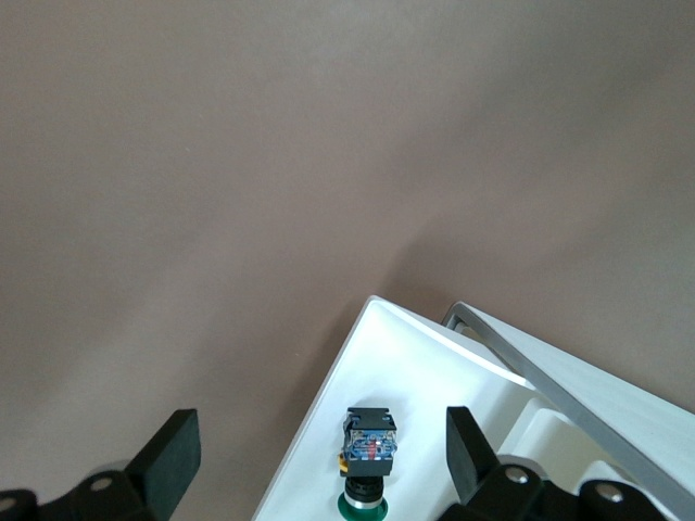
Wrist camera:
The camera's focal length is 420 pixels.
- So how far away from us is point <412, 352> in this picture? A rough figure will do.
- Point <412, 352> sits about 13 inches away.
- please estimate depth for point <678, 239>
A rough figure will do.
- Looks like 16 inches.
- Can you tell if point <292, 407> is closer to the camera than point <457, 369>? Reply YES or NO.
- NO
